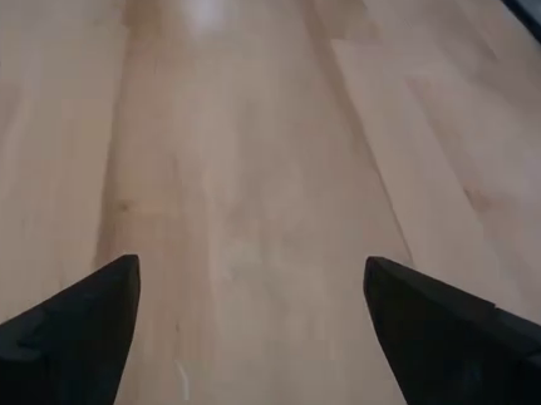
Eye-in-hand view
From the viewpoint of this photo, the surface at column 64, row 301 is 0.07 metres away.
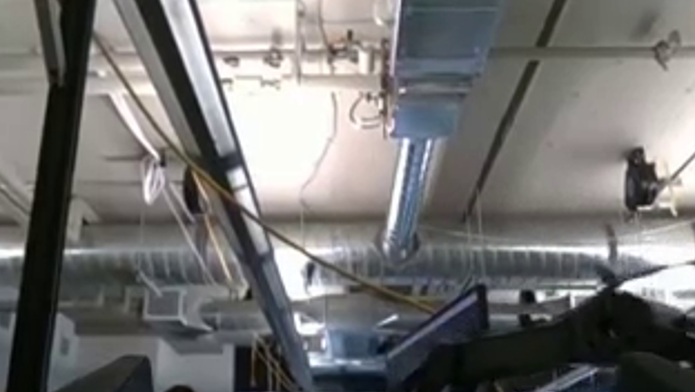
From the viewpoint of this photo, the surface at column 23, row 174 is 3.64 metres away.
